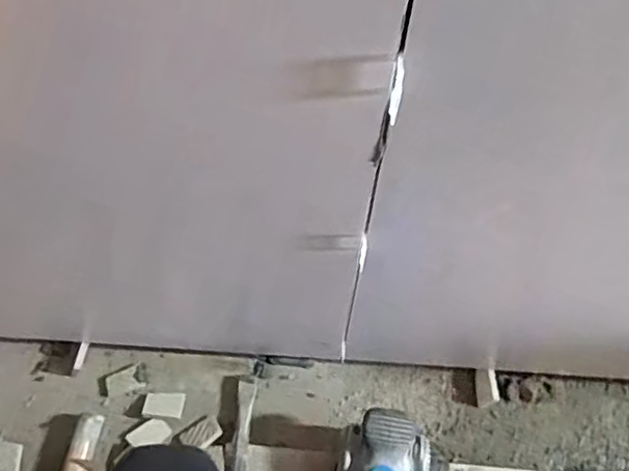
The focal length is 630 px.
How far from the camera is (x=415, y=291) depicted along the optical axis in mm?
883

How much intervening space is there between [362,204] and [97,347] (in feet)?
1.343

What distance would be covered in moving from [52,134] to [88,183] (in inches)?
3.02

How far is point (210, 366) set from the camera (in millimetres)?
875

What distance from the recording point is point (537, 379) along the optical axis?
865 millimetres

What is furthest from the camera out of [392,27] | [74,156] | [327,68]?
[74,156]

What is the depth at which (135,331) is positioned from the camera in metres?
0.857

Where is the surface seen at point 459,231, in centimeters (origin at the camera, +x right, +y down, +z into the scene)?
(19.9, -0.5, 87.2)

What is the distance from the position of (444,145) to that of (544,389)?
1.170ft

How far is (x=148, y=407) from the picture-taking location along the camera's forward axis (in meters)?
0.832

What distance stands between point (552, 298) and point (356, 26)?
0.677 metres

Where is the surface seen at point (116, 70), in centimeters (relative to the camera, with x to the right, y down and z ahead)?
(-21.9, -18.3, 70.2)

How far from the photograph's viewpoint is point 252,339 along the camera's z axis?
902 mm

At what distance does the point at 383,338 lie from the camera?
34.95 inches

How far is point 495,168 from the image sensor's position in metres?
0.857

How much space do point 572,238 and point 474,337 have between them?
0.185 metres

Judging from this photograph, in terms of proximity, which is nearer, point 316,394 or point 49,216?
point 49,216

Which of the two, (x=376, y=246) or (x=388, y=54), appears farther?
(x=376, y=246)

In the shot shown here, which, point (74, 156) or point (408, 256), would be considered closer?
point (74, 156)

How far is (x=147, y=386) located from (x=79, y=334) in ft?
0.377

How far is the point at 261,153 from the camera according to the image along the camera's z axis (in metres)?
0.829

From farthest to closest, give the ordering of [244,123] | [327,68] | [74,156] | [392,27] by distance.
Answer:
[244,123], [74,156], [327,68], [392,27]

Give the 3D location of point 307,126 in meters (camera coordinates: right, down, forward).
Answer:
(-0.009, -0.143, 0.826)
